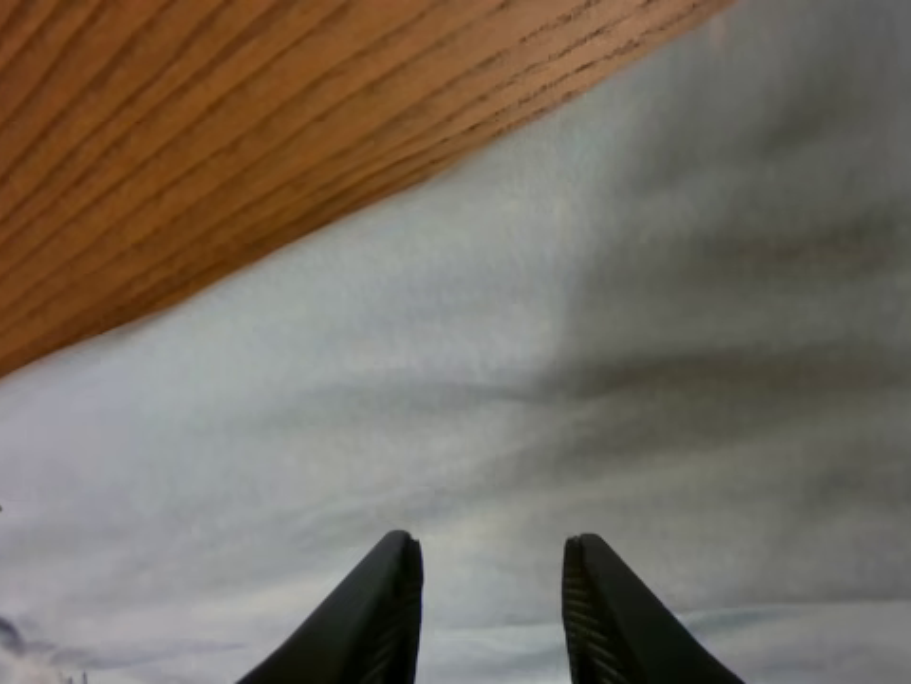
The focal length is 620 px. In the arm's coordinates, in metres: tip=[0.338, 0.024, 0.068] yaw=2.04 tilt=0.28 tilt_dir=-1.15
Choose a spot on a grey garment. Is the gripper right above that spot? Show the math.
Grey garment: at (708, 339)
Spot straight below the gripper: (571, 360)
Error right in the picture ≈ 0.033 m
Error up in the picture ≈ 0.010 m
Picture right, in the arm's axes = (cos(yaw), sin(yaw)) = (cos(2.04), sin(2.04)) = (-0.452, 0.892)
Picture up, in the arm's axes = (-sin(yaw), cos(yaw)) = (-0.892, -0.452)
Move = error right × picture right + error up × picture up = 0.033 × (-0.452, 0.892) + 0.010 × (-0.892, -0.452) = (-0.024, 0.025) m
Goal = tip + move = (0.338, 0.024) + (-0.024, 0.025) = (0.314, 0.049) m
Distance to move = √((-0.024)² + 0.025²) = 0.035 m
Lined up (within 0.02 m)? 0.035 ≥ 0.02, so no
